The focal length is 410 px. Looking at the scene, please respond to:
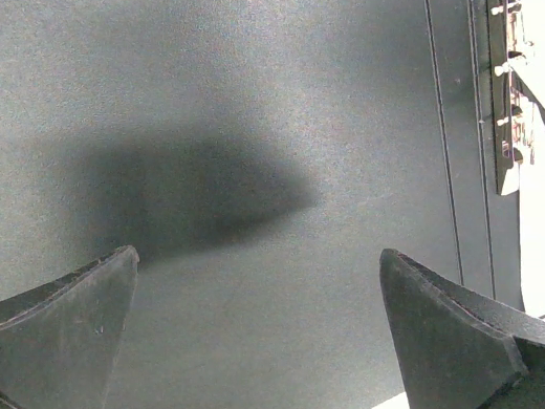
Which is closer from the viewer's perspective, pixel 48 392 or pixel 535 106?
pixel 48 392

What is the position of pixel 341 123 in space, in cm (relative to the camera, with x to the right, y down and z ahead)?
(2.8, -3.3, 16.8)

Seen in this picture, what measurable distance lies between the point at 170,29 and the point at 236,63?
25 mm

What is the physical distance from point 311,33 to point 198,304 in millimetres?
122

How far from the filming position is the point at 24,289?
15.8 centimetres

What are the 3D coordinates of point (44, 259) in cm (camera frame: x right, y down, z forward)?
(-8.7, 2.1, 15.6)

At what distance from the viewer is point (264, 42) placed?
148 mm

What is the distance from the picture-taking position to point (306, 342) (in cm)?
21.0

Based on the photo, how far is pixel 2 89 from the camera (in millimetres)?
131

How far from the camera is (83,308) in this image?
0.356 feet

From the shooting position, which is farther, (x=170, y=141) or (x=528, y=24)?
(x=528, y=24)

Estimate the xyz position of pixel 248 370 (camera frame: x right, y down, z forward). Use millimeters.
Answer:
(-12, 84, 207)

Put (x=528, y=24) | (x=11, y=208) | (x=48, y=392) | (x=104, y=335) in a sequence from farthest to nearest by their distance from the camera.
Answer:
(x=528, y=24), (x=11, y=208), (x=104, y=335), (x=48, y=392)

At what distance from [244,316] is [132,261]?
0.218 ft

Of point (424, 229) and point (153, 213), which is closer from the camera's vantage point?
point (153, 213)

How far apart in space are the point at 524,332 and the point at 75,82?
0.468 feet

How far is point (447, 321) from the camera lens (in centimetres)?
9.2

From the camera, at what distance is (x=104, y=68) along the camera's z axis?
13.7 cm

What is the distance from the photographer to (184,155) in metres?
0.156

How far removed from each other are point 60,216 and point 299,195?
0.306 ft

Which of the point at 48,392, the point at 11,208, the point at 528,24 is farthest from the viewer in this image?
the point at 528,24

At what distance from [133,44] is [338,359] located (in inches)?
7.12

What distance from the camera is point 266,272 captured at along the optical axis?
186 millimetres
